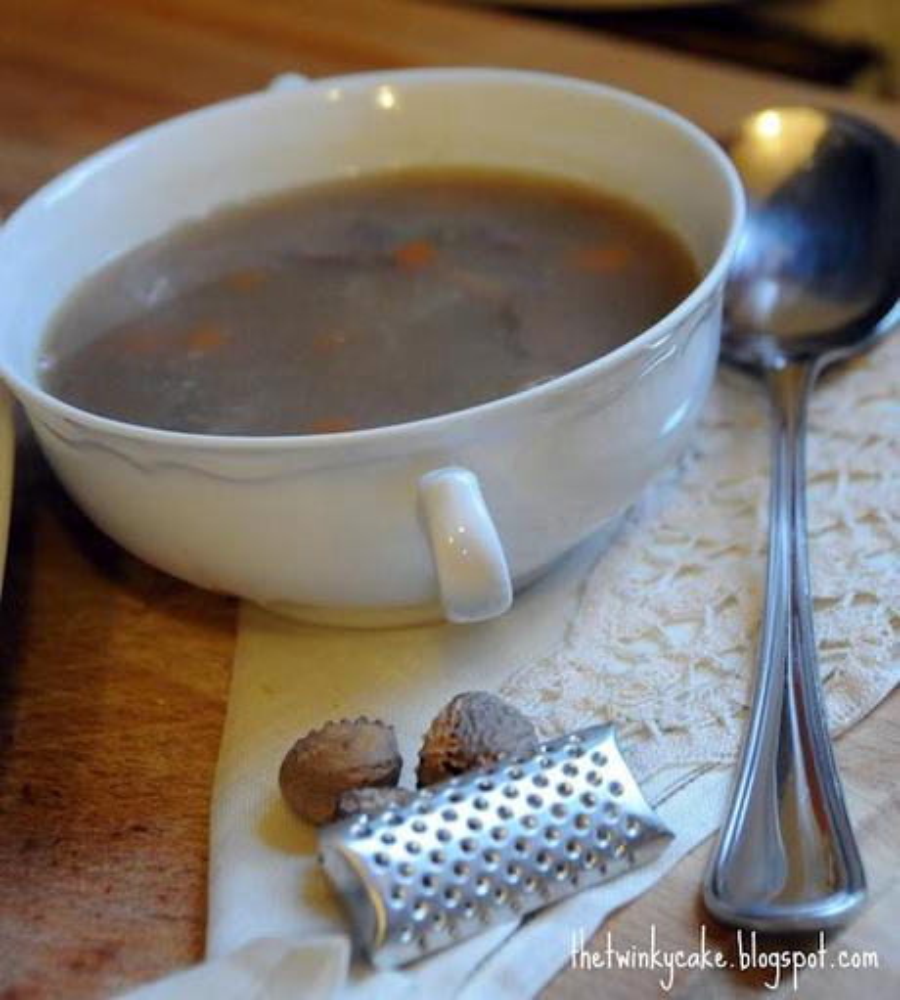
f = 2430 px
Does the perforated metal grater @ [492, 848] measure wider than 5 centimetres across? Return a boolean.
False

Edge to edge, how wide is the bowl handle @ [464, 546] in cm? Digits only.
1.1

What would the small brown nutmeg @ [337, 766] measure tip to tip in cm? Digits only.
2.2

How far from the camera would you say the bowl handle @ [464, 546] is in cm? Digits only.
41.0

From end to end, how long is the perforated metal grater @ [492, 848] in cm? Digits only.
5.1

